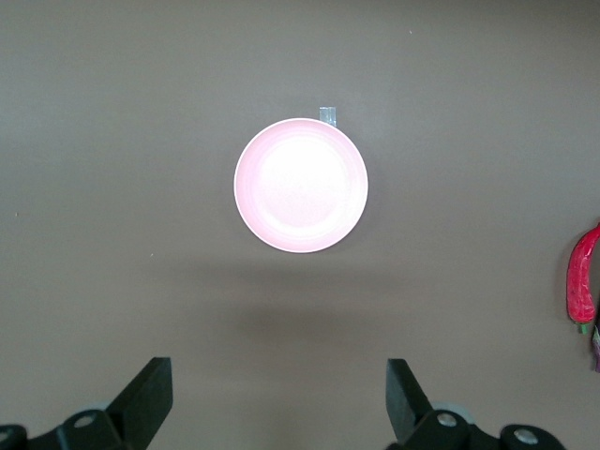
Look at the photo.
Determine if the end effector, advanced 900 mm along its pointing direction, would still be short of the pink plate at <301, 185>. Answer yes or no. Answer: no
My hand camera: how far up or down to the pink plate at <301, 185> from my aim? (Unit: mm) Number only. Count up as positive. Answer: +94
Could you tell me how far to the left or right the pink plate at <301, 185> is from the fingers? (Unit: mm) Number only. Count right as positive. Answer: +7
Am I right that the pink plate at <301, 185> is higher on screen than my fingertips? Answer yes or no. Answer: yes
